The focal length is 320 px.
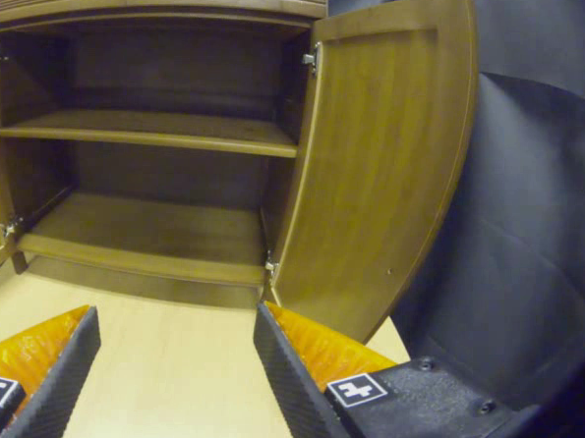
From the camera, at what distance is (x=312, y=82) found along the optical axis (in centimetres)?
41.4

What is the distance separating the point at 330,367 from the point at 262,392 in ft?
1.383

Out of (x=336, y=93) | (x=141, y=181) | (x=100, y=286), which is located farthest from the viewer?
(x=141, y=181)

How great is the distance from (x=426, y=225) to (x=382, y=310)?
0.092 m

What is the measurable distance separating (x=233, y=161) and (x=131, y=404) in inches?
25.43

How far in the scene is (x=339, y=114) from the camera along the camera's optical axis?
365mm

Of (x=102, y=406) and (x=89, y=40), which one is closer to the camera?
(x=102, y=406)

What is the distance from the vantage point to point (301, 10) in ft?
1.206

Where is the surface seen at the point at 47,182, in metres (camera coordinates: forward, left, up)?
(0.595, 0.562, 0.102)

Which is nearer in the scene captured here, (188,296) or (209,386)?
(209,386)

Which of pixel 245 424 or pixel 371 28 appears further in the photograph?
pixel 245 424

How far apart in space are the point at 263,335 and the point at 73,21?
0.512 m

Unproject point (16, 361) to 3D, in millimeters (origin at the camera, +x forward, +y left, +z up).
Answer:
(67, 83, -57)

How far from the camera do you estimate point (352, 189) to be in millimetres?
350

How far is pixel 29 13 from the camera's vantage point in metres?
0.264

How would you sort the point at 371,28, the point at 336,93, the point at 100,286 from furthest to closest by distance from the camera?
the point at 100,286 → the point at 336,93 → the point at 371,28

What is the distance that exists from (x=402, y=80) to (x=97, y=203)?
29.84 inches

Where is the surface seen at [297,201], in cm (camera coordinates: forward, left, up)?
(48.2, -0.8, 2.9)

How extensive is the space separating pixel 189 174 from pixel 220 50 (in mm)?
361

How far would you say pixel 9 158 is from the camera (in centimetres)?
42.6

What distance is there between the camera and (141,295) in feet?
1.847

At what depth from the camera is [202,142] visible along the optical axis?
435 mm

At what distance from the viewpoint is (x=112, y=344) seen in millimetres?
437
